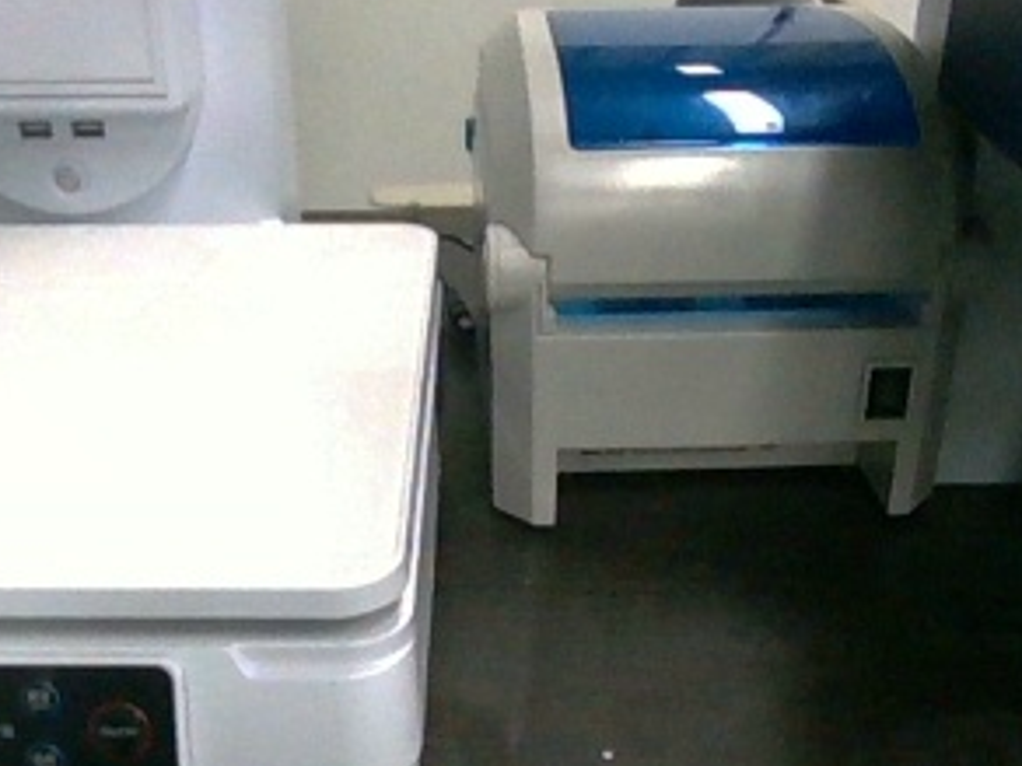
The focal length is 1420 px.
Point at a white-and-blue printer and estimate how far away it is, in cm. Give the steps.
Location: (715, 183)
Edge pixels: (484, 267), (946, 254)
Size in pixels = √((946 − 484)² + (267 − 254)²) = 462 px
Physical size ≈ 16.3 cm
Distance from the camera = focal length × physical size / size in pixels = 1420 × 16.3 / 462 = 50.1 cm
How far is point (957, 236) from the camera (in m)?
0.502
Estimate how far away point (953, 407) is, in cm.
54.9
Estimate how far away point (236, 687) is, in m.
0.368
